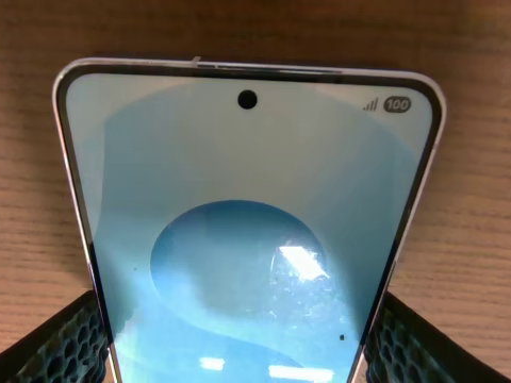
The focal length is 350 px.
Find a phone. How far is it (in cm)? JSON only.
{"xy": [246, 165], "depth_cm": 6.8}
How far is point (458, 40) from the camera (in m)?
0.064
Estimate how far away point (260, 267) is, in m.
0.080
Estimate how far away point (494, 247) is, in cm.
8.8
